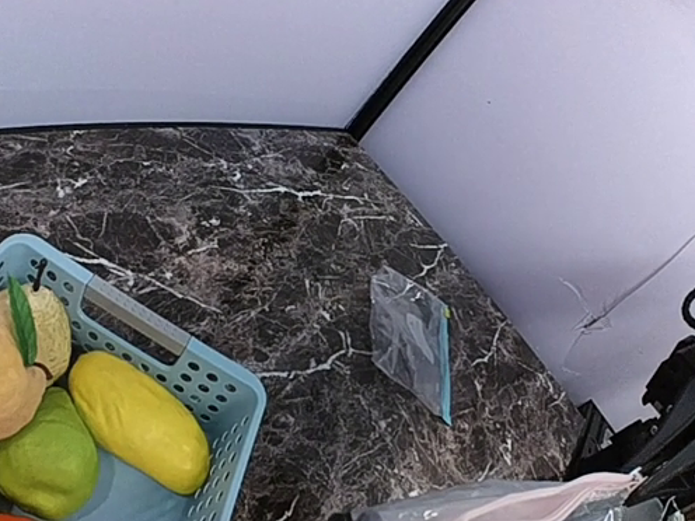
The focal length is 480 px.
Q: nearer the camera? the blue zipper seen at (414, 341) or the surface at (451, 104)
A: blue zipper seen at (414, 341)
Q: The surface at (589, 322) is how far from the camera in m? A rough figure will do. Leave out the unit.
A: 0.80
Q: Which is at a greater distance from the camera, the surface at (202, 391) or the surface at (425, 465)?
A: surface at (425, 465)
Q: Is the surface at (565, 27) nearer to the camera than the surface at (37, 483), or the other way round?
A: surface at (37, 483)
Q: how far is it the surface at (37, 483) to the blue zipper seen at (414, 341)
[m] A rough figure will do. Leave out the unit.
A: 0.44
